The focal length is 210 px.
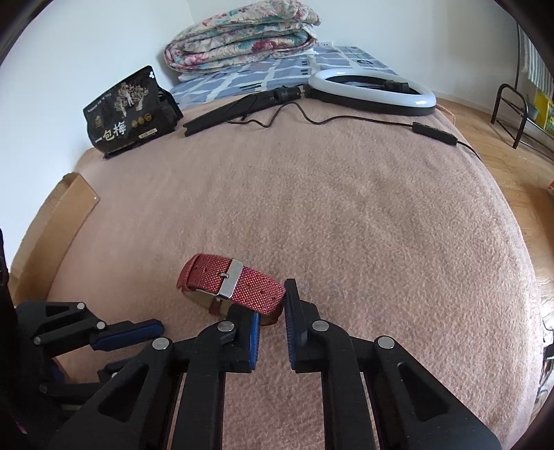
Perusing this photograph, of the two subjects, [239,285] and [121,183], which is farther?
[121,183]

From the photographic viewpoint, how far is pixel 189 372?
52 mm

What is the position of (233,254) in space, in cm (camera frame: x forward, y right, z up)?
(15.9, -3.0, -1.9)

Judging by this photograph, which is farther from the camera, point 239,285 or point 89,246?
point 89,246

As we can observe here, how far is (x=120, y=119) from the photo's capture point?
31.7 cm

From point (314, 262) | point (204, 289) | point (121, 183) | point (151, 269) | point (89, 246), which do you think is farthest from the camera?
point (121, 183)

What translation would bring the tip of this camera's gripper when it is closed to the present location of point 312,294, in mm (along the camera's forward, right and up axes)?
(0, 24, -4)

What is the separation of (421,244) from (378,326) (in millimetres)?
70

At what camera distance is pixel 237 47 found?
2.258ft

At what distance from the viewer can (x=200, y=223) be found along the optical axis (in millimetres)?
185

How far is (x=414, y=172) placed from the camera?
0.564 ft

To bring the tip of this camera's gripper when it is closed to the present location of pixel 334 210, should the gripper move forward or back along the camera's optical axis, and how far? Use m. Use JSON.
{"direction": "forward", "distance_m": 0.035}

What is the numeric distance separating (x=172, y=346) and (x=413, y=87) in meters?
0.507

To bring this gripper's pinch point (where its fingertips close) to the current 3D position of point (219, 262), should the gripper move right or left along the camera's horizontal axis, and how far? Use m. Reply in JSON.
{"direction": "left", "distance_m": 0.026}

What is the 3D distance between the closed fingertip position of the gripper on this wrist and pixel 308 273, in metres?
0.026

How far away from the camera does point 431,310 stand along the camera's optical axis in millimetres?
102

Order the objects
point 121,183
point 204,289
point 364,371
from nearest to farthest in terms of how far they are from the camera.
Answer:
point 364,371 → point 204,289 → point 121,183

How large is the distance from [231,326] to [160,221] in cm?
16.6

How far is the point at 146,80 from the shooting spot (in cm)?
27.1

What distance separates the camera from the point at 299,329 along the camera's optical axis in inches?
3.07

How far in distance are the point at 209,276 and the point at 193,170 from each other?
7.51 inches

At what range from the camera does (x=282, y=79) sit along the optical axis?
465 millimetres

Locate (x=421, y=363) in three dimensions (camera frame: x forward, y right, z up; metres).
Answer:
(0.085, 0.090, -0.080)

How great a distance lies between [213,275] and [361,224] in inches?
4.50

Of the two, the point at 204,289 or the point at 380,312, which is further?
the point at 380,312

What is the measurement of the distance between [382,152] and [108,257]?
1.068 feet

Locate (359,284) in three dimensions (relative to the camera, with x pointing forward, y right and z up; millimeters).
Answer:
(126, 56, -35)
